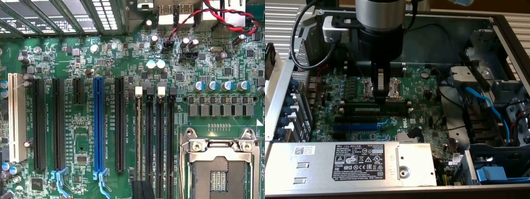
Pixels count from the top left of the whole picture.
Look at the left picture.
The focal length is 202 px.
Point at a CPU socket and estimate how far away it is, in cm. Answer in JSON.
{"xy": [219, 176], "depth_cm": 19.3}
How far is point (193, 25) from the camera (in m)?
0.184
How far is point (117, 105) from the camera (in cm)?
19.5
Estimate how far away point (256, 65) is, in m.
0.190
